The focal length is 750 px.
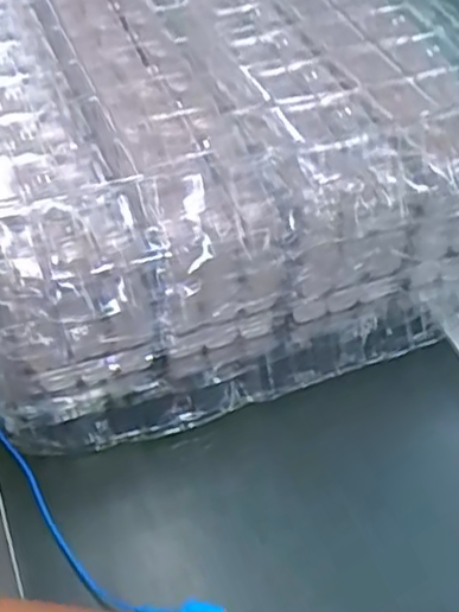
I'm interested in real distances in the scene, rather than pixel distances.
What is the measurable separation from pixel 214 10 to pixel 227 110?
0.099 meters

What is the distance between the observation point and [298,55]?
483 mm

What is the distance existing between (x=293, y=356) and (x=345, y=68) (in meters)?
0.185

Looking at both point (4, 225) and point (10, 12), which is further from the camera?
point (10, 12)

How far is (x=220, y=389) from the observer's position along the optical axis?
44.3 cm

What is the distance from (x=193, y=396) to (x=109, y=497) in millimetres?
76

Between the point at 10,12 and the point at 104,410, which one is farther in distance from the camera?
the point at 10,12

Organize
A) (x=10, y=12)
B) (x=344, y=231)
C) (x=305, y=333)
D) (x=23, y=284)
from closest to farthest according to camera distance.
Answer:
(x=23, y=284), (x=344, y=231), (x=305, y=333), (x=10, y=12)

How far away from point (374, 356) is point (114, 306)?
7.56 inches

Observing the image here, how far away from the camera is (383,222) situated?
16.56 inches

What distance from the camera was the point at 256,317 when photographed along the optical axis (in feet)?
1.424

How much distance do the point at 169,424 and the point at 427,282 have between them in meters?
0.183

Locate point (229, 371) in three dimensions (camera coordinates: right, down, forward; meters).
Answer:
(0.000, 0.039, 0.440)

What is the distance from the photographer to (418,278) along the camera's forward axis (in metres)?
0.463

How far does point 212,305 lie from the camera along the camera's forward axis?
0.414 metres

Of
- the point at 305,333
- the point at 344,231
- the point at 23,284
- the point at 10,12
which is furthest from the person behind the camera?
the point at 10,12

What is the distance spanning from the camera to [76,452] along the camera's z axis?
437mm

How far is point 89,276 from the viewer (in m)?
0.348

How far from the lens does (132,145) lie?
415mm

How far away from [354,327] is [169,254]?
0.522 feet

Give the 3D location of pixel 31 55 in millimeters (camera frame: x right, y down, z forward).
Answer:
(-120, -151, 471)

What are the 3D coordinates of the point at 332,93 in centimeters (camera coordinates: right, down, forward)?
(6.2, -12.7, 45.9)

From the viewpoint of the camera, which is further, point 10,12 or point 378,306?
point 10,12
